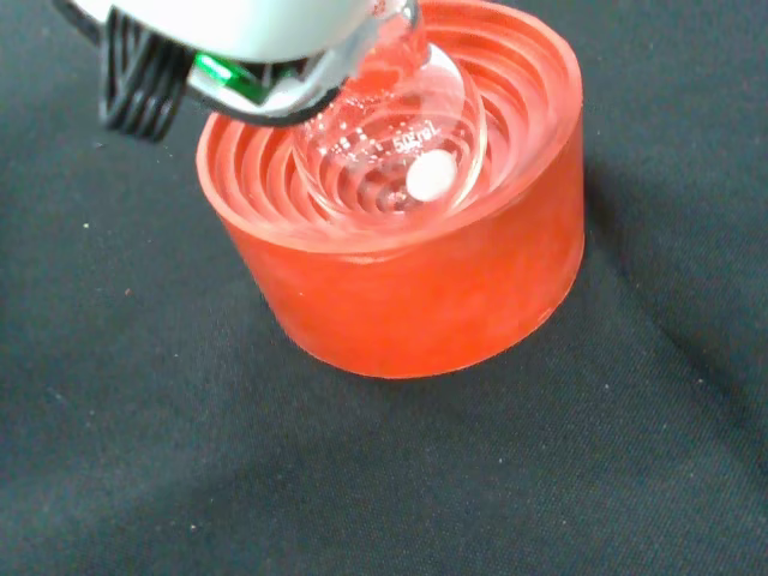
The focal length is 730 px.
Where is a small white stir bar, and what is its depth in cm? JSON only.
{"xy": [431, 177], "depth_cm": 16.6}
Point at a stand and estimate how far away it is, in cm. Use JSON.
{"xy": [420, 288], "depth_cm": 15.9}
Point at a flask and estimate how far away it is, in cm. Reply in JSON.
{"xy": [391, 144], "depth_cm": 16.6}
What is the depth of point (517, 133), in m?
0.179
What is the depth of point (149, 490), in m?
0.182
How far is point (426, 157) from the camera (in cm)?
16.6
